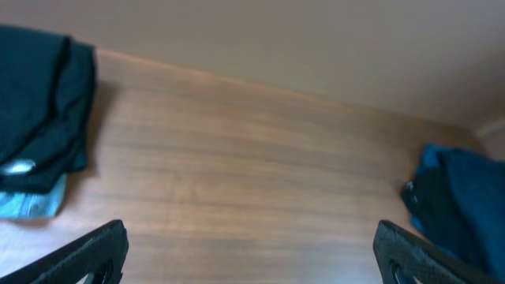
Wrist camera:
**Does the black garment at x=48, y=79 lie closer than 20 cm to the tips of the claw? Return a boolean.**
False

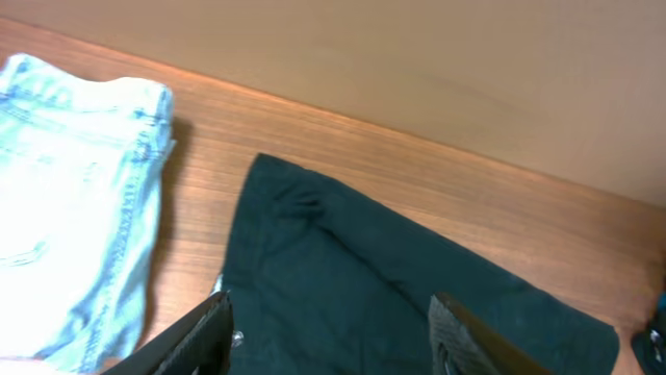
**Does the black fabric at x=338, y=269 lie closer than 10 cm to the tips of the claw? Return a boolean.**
False

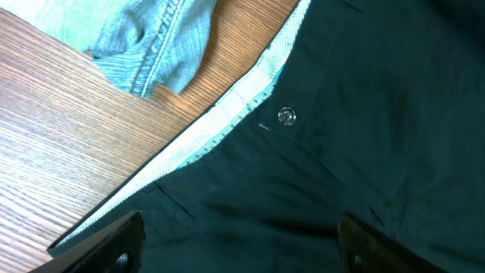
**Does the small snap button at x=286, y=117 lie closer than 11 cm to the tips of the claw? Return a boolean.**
False

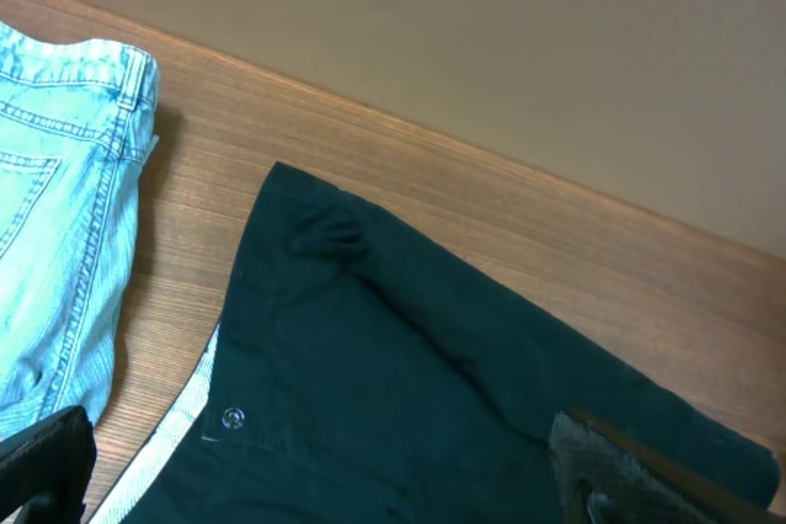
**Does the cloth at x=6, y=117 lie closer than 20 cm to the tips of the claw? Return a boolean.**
False

